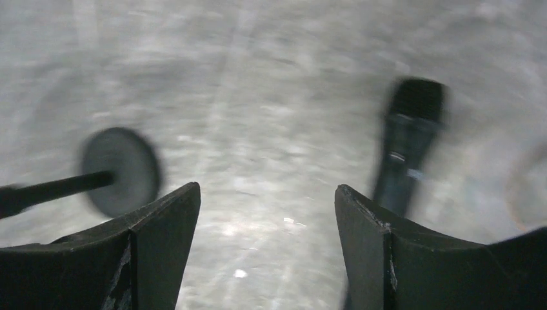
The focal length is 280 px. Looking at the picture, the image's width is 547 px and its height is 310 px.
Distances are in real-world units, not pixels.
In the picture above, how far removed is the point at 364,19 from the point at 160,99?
22.2 cm

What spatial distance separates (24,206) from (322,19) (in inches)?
11.67

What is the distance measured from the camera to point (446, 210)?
0.825ft

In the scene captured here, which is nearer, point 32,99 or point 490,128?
point 490,128

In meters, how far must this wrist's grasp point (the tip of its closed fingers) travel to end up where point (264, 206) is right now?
0.147

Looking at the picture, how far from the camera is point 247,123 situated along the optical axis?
28.6 cm

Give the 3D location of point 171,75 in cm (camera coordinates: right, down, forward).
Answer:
(-11.5, -8.3, 29.9)

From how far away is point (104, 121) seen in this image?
325mm

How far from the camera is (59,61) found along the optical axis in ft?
1.084

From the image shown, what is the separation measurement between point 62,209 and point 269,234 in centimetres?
27.5

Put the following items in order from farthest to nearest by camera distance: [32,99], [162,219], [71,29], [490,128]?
[32,99], [71,29], [490,128], [162,219]

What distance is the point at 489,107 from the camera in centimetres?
23.5

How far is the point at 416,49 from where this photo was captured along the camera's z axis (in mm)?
243

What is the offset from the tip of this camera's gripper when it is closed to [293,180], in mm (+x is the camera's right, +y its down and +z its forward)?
(20, 8, 132)

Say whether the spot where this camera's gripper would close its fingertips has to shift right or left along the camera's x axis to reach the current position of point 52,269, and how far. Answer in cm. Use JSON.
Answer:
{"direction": "left", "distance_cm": 3.7}

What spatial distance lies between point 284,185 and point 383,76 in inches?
5.45

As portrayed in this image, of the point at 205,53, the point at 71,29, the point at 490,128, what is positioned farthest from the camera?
the point at 71,29

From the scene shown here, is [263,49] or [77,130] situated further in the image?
[77,130]

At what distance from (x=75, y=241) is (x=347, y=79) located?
0.782 ft

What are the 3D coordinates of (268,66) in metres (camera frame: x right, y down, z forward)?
(-0.010, -0.085, 0.274)

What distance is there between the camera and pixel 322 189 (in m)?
0.275

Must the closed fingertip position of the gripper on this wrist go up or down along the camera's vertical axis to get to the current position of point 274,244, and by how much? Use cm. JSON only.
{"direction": "down", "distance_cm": 7.6}

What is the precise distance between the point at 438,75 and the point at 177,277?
250 mm

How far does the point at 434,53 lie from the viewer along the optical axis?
0.240 metres

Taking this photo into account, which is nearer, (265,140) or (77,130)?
(265,140)

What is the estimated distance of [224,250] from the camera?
30.8 cm

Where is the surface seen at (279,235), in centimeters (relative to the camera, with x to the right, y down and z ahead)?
(0.1, 8.5, 29.1)
